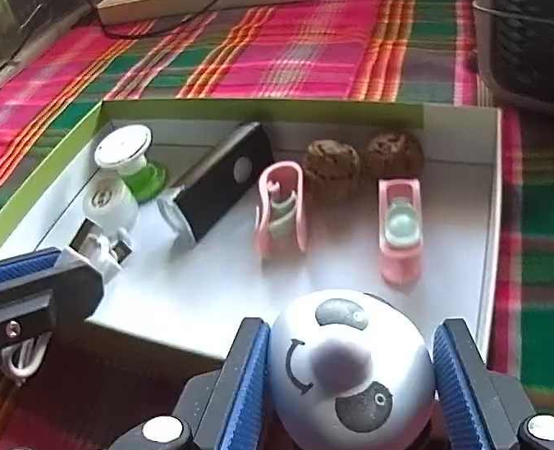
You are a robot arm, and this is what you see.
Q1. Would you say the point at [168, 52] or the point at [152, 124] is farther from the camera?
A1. The point at [168, 52] lies farther out.

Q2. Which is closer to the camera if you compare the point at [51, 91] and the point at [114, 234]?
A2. Going with the point at [114, 234].

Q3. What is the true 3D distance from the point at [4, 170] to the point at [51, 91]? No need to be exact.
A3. Straight line: 11cm.

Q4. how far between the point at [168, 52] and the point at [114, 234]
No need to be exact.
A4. Close to 23cm.

